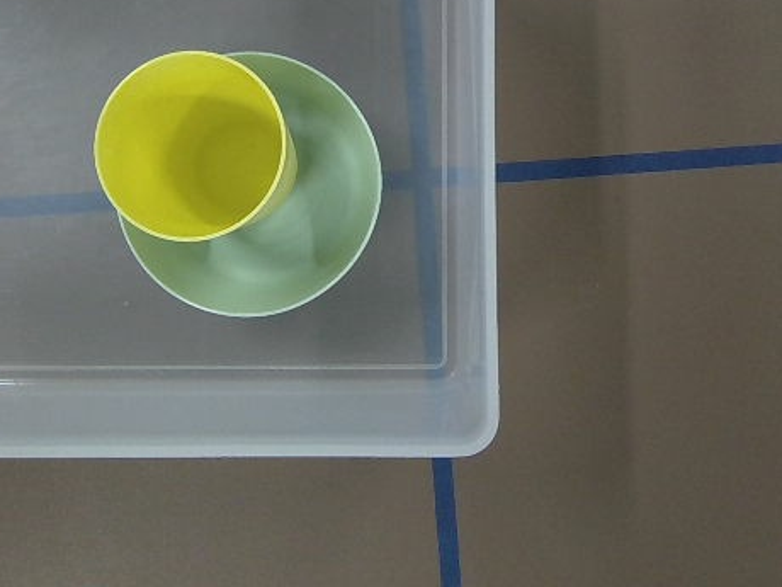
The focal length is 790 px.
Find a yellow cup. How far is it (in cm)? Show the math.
Pixel: (194, 152)
Endpoints: (103, 183), (278, 108)
Span in the image = √((278 - 103)² + (183 - 108)²) = 190 px
Physical span ≈ 8.8 cm
Distance from the camera = focal length · physical span / span in the image = 790 · 8.8 / 190 = 36.6 cm
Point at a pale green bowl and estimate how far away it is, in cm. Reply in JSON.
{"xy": [274, 264], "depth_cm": 39.8}
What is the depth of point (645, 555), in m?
0.395
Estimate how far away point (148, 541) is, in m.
0.391
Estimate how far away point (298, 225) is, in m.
0.400
